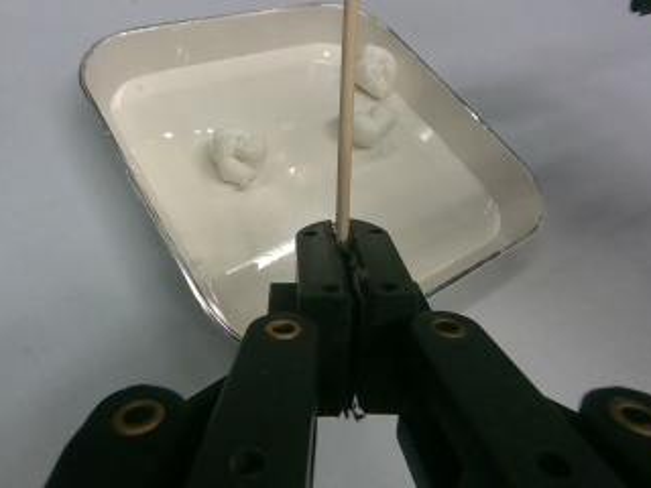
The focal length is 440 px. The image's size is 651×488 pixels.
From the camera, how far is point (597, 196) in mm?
231

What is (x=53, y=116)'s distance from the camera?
16.4 cm

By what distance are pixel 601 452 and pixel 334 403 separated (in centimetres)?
4.0

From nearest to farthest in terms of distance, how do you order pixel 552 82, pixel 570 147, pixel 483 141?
pixel 483 141 → pixel 570 147 → pixel 552 82

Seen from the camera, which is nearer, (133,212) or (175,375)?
(175,375)

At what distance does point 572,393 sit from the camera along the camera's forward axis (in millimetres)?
165

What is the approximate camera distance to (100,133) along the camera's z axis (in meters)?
0.166

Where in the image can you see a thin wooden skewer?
[346, 112]

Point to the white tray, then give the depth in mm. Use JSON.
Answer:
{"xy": [133, 169], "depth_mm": 141}

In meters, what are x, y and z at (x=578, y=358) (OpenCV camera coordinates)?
(0.096, 0.044, 0.174)

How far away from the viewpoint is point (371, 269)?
8.5cm

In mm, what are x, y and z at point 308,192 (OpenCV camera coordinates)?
(-7, -21, 177)

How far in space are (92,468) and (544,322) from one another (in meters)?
0.172

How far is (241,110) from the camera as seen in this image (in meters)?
0.191

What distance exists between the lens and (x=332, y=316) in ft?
0.257

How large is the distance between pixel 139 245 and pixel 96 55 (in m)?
0.078

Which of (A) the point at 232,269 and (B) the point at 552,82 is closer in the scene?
(A) the point at 232,269

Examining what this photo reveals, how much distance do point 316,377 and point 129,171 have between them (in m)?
0.108

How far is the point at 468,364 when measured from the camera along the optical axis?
65 millimetres
